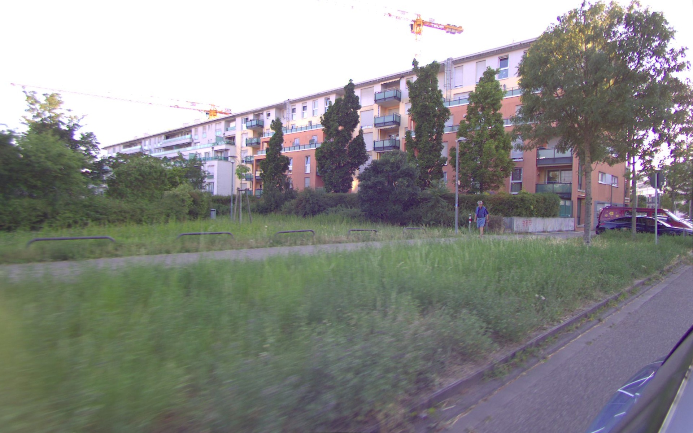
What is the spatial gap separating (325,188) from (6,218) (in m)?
24.1

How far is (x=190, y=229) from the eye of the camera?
35.1ft

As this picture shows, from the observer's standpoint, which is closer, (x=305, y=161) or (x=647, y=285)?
(x=647, y=285)

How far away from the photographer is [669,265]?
31.6ft

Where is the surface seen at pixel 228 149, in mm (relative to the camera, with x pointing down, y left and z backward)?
(-10608, 19968, -63019)

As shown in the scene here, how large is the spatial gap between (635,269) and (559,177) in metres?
26.6

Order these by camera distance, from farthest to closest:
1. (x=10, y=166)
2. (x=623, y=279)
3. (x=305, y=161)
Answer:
(x=305, y=161) > (x=10, y=166) > (x=623, y=279)

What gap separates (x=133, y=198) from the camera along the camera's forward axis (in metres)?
16.7

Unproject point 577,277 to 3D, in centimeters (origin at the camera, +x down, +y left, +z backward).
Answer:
(108, -406, -618)

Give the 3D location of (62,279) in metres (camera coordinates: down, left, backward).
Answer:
(0.87, 3.74, -4.79)

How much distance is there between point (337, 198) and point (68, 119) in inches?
2527

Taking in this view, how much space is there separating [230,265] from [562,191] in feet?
87.1

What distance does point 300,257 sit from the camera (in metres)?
6.53

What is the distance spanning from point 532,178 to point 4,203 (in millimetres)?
33199

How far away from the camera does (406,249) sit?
28.1 feet

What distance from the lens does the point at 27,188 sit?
498 inches

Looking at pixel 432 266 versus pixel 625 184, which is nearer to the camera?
pixel 432 266

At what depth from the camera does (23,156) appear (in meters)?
12.5

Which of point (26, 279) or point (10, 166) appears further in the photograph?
point (10, 166)

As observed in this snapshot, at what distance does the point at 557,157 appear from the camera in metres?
29.5

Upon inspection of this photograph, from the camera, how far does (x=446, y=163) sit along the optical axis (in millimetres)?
29549

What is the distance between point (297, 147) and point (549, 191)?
32910mm

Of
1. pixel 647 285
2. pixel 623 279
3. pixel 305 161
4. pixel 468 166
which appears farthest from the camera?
pixel 305 161
